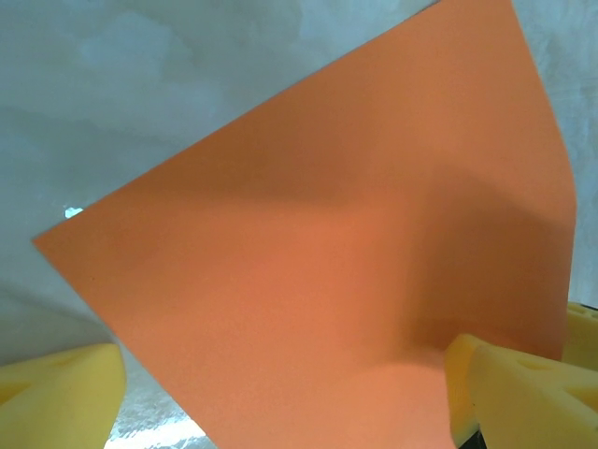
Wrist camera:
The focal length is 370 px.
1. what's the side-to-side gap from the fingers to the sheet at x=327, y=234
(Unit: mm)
11 mm to the right
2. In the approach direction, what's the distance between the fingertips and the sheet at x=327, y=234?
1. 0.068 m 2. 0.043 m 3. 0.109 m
2. 0.043 m
